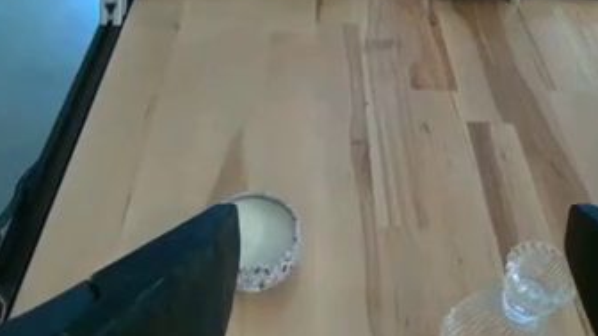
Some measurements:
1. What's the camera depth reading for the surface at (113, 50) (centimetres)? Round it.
54 centimetres.
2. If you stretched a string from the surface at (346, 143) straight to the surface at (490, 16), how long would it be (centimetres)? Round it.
26 centimetres.
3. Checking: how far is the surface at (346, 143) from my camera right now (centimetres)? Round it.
47 centimetres.
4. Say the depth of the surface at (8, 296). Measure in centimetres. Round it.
37 centimetres.
